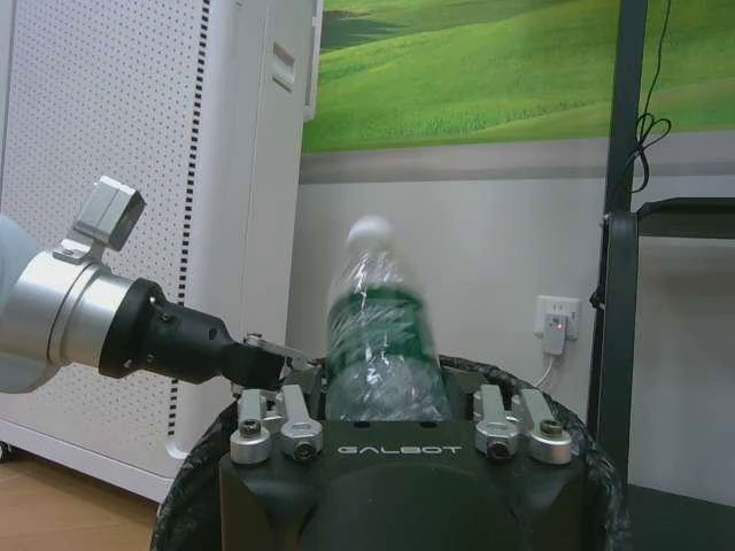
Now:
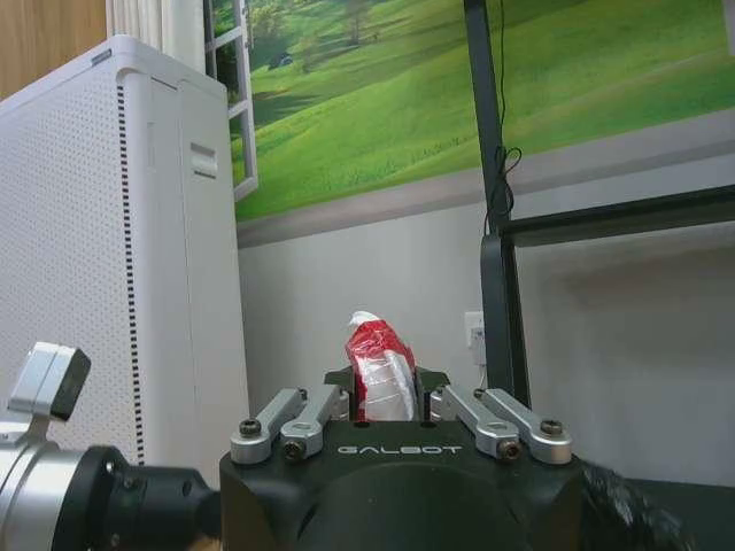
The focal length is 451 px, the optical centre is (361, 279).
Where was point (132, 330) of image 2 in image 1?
[184, 250]
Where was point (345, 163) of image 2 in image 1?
[425, 108]
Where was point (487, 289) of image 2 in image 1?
[616, 272]
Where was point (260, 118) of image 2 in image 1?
[328, 41]
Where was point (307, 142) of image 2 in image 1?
[382, 78]
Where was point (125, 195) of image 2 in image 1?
[199, 85]
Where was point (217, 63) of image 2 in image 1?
out of view
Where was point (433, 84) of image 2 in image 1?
[549, 35]
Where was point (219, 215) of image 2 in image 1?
[288, 136]
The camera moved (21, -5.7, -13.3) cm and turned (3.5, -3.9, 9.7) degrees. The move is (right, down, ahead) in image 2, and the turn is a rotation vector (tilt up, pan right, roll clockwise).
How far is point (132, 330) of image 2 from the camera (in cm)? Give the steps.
In image 1: (184, 250)
Lens distortion: small
Without the rotation = (184, 250) rotated by (-3.5, 3.9, -9.7) degrees = (218, 305)
Parallax in x = 218 - 132 = 86 px
Pixels from centre = 218 - 361 = -143 px
Depth = (focal length * move right - pixels from centre * move ahead) / parallax = (451 * 21 - (-143) * (-13.3)) / 86 = (9471 - 1901.9) / 86 = 7569.1 / 86 = 88.0 cm
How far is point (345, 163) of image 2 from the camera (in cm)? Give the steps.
In image 1: (425, 108)
Lens distortion: small
Without the rotation = (425, 108) rotated by (-3.5, 3.9, -9.7) degrees = (428, 127)
Parallax in x = 428 - 345 = 83 px
Pixels from centre = 428 - 361 = 67 px
Depth = (focal length * move right - pixels from centre * move ahead) / parallax = (451 * 21 - 67 * (-13.3)) / 83 = (9471 - (-891.1)) / 83 = 10362.1 / 83 = 124.8 cm
